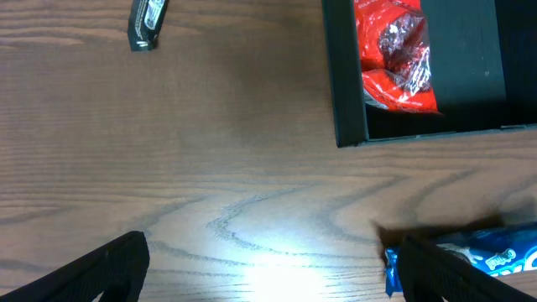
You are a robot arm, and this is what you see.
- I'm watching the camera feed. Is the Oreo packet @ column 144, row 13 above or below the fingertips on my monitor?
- Above
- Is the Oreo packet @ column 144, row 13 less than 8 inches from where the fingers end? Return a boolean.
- False
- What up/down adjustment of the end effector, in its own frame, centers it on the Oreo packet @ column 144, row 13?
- Up: 3.1 inches
